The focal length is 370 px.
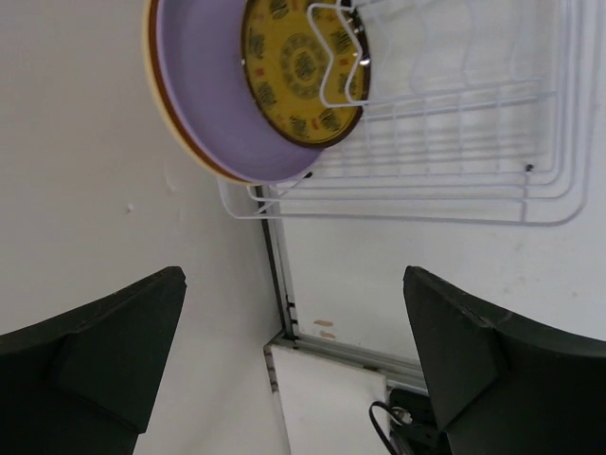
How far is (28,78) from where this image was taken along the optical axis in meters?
0.318

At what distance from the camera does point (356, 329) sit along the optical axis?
0.496 meters

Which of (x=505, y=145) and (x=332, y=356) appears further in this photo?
(x=332, y=356)

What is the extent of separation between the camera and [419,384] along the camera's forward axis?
0.470 m

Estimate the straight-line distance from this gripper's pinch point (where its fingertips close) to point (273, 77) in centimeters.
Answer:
22.1

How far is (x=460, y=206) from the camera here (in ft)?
1.220

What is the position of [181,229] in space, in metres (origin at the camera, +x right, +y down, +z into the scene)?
(-0.155, -0.004, 0.459)

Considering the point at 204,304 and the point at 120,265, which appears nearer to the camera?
the point at 120,265

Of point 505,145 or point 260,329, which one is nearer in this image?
point 505,145

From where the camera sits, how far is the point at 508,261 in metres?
0.363

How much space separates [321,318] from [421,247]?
7.36 inches

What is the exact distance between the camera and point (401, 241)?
41.9 centimetres

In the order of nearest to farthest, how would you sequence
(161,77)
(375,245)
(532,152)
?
(161,77) < (532,152) < (375,245)

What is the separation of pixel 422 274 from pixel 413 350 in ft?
1.201

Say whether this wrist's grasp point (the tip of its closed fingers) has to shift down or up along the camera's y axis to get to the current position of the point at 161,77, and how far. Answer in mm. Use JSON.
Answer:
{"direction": "up", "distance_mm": 124}

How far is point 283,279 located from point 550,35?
0.440m

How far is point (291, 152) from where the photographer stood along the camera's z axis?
356 millimetres

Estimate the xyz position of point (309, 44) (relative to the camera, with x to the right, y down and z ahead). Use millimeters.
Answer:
(3, -170, 331)

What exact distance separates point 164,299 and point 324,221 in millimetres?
346

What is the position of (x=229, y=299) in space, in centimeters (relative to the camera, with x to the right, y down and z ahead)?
(-11.0, 9.6, 53.6)

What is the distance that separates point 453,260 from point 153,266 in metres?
0.335

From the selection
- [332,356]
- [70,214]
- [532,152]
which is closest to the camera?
[532,152]

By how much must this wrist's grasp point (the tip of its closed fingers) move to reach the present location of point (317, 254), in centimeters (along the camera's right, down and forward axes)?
(2.2, 1.2, 34.1)

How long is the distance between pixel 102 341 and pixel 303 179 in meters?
0.381

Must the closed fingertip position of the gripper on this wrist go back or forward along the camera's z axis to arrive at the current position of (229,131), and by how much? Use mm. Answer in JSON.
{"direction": "forward", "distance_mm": 165}

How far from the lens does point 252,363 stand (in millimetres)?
587

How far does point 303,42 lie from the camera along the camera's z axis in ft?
1.072
